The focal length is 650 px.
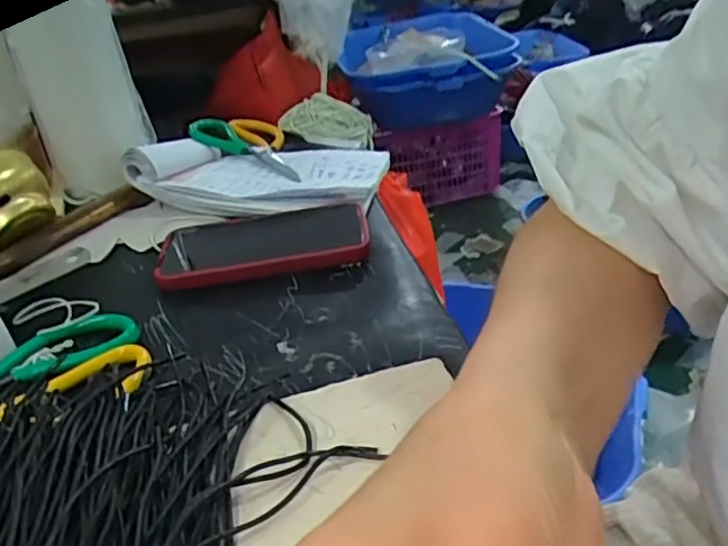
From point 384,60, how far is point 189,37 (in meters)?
0.623

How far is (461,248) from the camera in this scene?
2071 mm

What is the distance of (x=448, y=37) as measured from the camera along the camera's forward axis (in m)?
2.089

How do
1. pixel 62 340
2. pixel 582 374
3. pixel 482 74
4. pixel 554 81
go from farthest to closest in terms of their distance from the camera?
1. pixel 482 74
2. pixel 62 340
3. pixel 554 81
4. pixel 582 374

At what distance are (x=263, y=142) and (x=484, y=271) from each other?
1.299 metres

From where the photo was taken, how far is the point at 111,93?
2.128 ft

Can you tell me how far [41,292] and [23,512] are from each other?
0.855ft

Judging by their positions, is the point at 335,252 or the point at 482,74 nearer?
the point at 335,252

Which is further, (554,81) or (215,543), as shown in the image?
(554,81)

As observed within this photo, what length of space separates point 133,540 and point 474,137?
7.371 feet

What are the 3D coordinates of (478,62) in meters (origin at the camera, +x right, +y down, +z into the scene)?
(0.362, -0.668, 2.072)

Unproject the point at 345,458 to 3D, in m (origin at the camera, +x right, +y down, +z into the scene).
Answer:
(-0.009, 0.087, 0.304)

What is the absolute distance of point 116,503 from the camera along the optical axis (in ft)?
0.905

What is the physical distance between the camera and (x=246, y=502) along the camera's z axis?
0.294 meters

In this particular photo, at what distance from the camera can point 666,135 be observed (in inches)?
10.84

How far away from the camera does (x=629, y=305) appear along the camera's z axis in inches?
10.71

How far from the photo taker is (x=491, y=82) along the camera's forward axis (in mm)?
2133

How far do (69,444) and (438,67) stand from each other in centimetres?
188.3

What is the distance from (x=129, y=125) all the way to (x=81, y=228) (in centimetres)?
14.9

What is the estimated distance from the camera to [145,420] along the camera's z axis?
0.326 m

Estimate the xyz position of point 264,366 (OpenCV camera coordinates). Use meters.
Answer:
(-0.063, 0.059, 0.413)

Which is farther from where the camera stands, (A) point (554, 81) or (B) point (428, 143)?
(B) point (428, 143)

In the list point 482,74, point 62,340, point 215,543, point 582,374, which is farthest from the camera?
point 482,74
